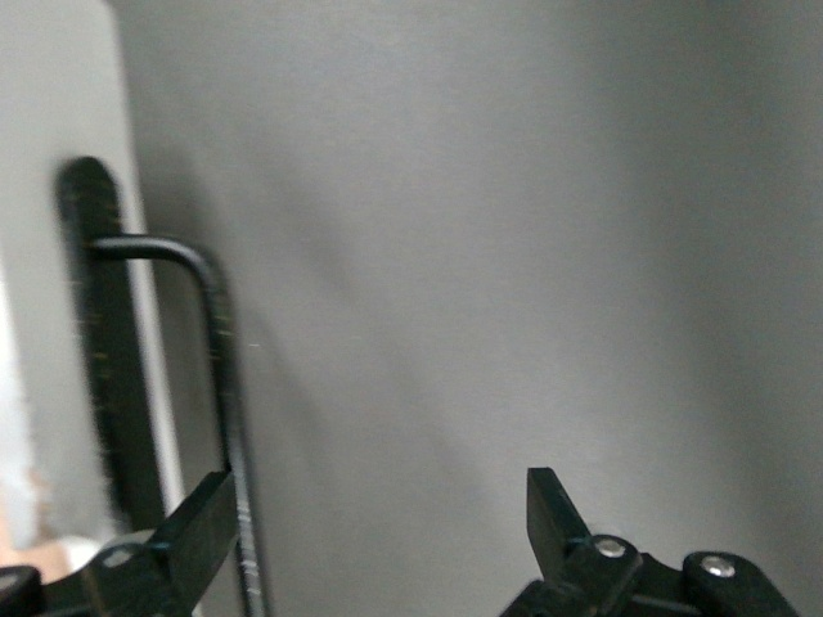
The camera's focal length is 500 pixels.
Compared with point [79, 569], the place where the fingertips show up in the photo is higher.
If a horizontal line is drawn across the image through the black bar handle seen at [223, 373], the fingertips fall below it.
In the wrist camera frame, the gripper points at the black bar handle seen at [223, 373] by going up.
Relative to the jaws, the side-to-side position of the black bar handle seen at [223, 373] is 4.9cm left.
